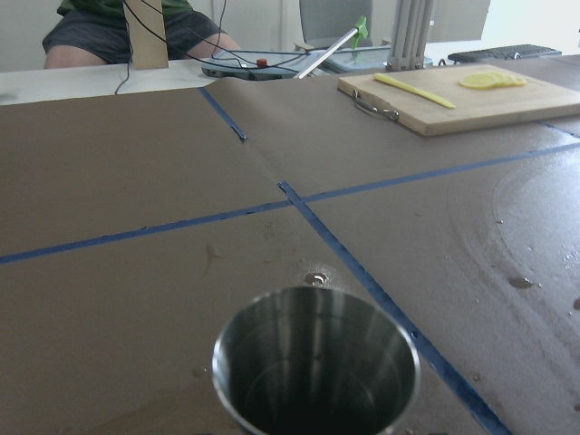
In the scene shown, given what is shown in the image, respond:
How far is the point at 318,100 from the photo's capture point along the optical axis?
642mm

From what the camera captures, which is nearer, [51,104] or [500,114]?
[500,114]

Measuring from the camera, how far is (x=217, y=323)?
0.259 meters

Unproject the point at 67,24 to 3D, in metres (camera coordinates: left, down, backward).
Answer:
(0.714, -0.625, -1.344)

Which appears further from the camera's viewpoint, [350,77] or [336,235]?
[350,77]

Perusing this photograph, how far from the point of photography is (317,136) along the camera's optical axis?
51.9cm

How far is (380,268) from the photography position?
307 millimetres

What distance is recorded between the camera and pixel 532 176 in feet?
1.436

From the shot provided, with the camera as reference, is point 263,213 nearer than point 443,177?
Yes

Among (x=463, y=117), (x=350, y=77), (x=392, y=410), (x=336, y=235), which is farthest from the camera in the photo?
(x=350, y=77)

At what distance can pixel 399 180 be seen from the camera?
423mm

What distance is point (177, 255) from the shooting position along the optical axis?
0.317m

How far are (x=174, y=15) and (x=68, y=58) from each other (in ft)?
1.303

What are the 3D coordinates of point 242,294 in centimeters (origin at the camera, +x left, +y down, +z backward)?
(3.2, 5.0, -28.2)

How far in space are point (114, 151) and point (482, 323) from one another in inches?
15.90

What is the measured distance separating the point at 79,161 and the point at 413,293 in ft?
1.197

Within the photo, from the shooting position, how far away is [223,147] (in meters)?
0.485

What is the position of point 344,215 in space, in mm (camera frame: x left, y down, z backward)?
(-47, -4, -367)

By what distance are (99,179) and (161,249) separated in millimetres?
143

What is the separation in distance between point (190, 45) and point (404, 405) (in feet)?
4.915

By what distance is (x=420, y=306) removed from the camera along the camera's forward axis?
0.275m

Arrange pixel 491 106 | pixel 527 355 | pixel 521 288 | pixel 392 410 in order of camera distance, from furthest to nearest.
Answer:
pixel 491 106, pixel 521 288, pixel 527 355, pixel 392 410

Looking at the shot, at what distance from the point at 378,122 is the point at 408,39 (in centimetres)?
30.3
